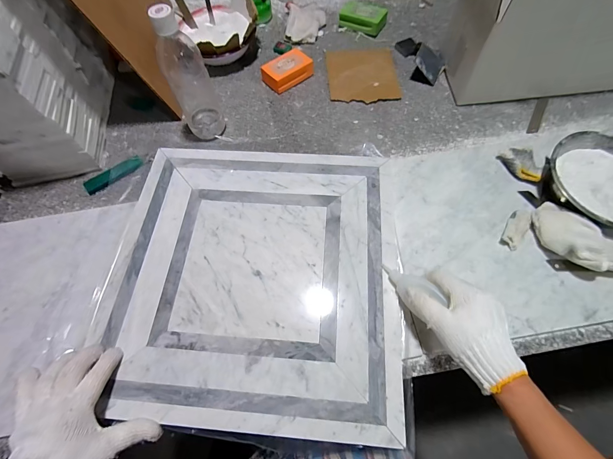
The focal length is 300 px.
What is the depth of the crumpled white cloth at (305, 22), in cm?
68.5
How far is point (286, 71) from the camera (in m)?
0.598
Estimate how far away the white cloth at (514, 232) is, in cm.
44.7
